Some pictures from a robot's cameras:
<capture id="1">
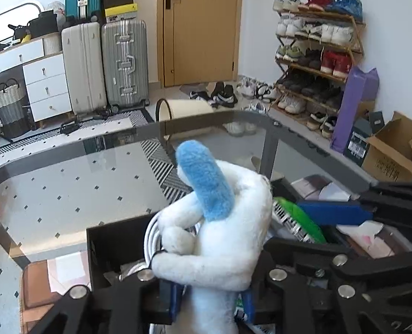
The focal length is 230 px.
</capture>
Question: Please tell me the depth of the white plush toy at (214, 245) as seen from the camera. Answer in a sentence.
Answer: The depth is 7.6 centimeters.

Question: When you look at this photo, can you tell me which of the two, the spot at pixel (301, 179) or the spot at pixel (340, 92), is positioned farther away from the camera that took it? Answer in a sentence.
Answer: The spot at pixel (340, 92) is the more distant one.

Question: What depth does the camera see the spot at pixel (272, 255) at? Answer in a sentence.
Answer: The depth is 12.3 centimeters.

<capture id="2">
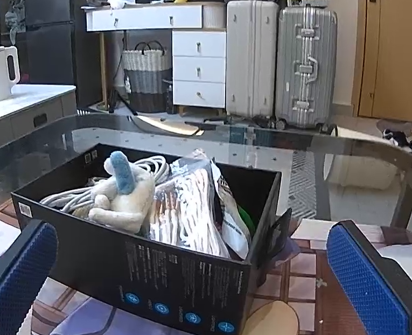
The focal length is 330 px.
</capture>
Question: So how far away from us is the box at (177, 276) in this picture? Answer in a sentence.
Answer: It's about 17.9 centimeters away.

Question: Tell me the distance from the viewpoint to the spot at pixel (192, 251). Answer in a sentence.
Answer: I'd estimate 17.1 centimeters.

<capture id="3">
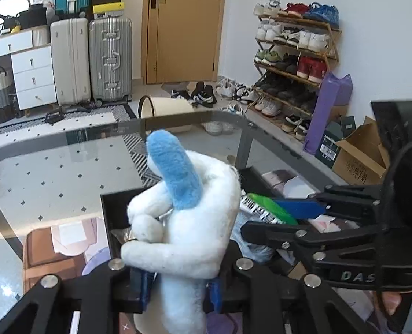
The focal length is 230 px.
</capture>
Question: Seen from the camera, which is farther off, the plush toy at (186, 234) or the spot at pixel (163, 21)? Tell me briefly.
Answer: the spot at pixel (163, 21)

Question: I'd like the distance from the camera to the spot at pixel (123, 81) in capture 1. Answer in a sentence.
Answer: The camera is 156.8 centimeters from the spot at pixel (123, 81) in capture 1.

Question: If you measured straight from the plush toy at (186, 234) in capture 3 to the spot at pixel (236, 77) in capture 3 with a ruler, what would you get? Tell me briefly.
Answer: ~248.8 centimeters

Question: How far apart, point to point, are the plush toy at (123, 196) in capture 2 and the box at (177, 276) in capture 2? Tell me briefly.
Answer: approx 7.6 centimeters

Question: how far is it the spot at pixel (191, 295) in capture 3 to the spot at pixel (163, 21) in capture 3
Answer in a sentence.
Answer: It's about 242.8 centimeters.

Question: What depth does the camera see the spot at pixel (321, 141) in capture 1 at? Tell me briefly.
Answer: 138.4 centimeters from the camera.

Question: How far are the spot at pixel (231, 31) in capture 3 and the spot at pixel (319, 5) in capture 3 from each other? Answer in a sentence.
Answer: That's roughly 122.8 centimeters.

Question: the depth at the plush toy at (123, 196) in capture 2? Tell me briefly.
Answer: Depth: 22.7 centimeters.

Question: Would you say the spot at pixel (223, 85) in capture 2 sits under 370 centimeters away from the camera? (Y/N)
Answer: Y

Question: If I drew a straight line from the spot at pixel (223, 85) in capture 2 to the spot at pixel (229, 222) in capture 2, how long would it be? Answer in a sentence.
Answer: That's roughly 183.5 centimeters.

